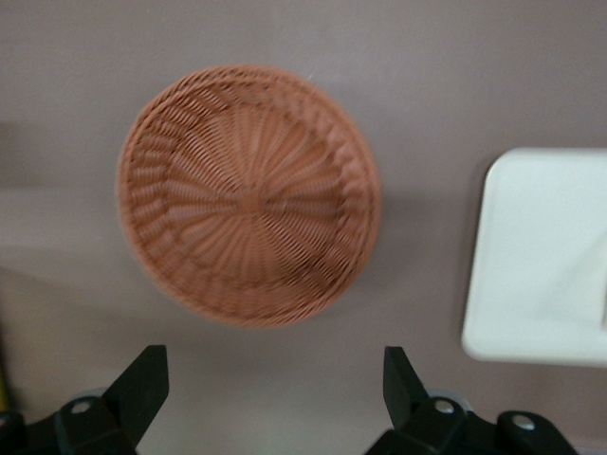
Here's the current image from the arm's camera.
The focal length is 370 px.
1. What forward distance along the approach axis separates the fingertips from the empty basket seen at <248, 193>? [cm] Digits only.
29.2
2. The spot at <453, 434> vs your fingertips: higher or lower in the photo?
lower
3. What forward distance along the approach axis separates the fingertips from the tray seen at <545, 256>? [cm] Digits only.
28.0
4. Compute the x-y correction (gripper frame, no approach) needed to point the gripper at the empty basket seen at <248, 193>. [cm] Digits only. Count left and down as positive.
[5.5, -5.1]
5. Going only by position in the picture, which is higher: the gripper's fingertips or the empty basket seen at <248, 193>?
the empty basket seen at <248, 193>
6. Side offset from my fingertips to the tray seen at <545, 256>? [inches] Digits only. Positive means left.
-12.1
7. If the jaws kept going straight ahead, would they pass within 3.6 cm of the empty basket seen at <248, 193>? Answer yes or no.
no
